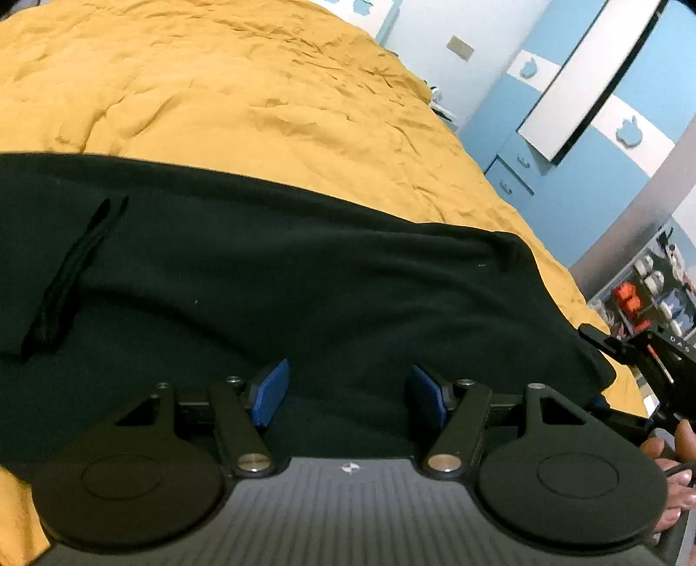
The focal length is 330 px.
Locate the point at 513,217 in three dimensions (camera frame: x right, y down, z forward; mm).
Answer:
(238, -106, 415)

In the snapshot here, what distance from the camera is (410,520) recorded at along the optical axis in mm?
46

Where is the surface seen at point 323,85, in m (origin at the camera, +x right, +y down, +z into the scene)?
(-0.040, -0.349, 0.473)

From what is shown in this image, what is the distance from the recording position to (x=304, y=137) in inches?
10.70

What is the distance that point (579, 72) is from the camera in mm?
1035

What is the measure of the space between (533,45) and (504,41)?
18.2cm

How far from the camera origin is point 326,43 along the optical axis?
0.847m

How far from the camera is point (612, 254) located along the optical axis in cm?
116.1

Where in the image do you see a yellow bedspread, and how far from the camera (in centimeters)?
[243, 86], 32.7 centimeters

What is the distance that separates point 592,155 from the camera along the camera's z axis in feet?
3.438

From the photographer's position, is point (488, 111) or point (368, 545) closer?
point (368, 545)

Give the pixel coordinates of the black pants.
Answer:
[269, 271]

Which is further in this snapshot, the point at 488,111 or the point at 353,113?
the point at 488,111

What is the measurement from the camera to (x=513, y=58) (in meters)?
1.448

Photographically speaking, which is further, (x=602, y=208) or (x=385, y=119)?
(x=602, y=208)

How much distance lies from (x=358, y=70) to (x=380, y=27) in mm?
777

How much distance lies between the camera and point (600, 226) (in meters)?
1.047

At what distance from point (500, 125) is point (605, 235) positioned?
0.935 metres

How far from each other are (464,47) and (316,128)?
6.026 feet
